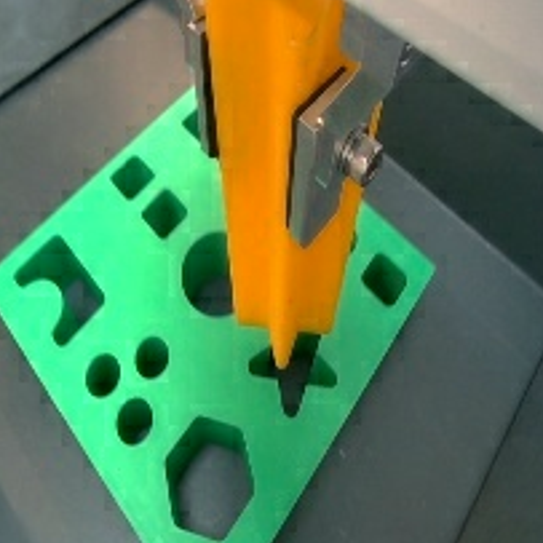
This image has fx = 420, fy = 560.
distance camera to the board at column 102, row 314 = 275 mm
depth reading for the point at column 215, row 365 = 267 mm
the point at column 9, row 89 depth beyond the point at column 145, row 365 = 130 mm
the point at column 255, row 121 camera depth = 137 mm
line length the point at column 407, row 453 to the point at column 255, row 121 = 238 mm
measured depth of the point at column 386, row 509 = 289 mm
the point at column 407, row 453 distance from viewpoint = 305 mm
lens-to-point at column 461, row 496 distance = 296 mm
